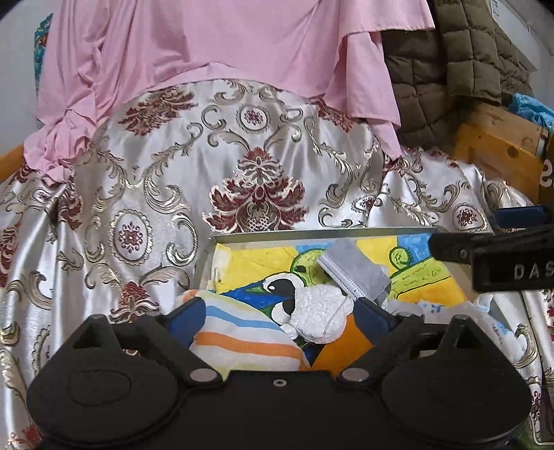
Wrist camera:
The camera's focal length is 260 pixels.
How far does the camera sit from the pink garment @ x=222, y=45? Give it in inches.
Around 24.5 in.
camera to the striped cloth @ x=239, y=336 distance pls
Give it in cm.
Around 19.6 cm.
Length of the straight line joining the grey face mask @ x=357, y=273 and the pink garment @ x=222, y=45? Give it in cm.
Around 76.8 cm.
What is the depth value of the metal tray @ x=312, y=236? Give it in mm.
Around 378 mm.
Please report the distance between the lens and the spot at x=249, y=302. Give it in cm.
Around 30.5 cm.
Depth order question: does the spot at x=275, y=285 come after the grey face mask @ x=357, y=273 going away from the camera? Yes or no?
Yes.
